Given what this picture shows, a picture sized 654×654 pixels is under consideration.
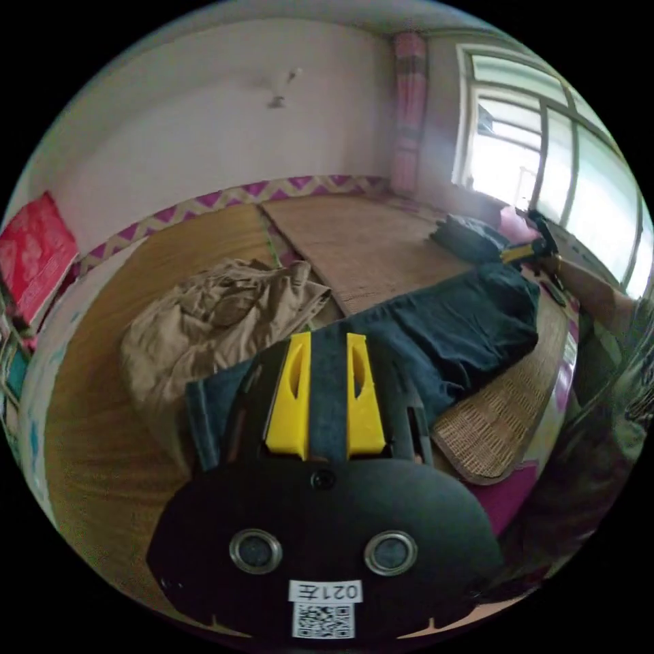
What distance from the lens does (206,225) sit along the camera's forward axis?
3.020 ft

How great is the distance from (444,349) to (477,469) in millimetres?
214

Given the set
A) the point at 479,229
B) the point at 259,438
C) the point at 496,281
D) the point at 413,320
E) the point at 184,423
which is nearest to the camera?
the point at 259,438

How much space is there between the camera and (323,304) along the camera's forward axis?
15.99 inches

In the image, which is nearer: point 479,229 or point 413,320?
point 413,320

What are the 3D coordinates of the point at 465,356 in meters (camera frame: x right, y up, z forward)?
(0.254, -0.046, 0.304)

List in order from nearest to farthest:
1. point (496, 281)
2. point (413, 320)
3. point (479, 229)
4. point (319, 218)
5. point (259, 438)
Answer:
1. point (259, 438)
2. point (413, 320)
3. point (496, 281)
4. point (479, 229)
5. point (319, 218)

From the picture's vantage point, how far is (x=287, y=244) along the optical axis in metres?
0.673

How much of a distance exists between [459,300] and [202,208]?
71.30 inches

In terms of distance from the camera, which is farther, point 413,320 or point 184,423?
point 413,320

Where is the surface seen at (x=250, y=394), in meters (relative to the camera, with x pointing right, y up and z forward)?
(-0.035, -0.028, 0.079)

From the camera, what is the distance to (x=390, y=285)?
1.622 ft

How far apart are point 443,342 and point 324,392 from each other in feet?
0.793

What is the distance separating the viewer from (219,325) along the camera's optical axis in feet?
1.067

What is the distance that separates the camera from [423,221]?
0.987 m

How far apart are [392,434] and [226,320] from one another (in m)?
0.346

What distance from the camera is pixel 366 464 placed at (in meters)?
0.050

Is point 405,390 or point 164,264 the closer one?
point 405,390

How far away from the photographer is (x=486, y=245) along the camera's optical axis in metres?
0.540

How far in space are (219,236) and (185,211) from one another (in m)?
0.888

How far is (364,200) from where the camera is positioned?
1.316 meters

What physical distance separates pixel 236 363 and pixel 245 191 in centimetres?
165.6

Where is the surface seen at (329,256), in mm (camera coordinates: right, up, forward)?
(0, 243, 594)
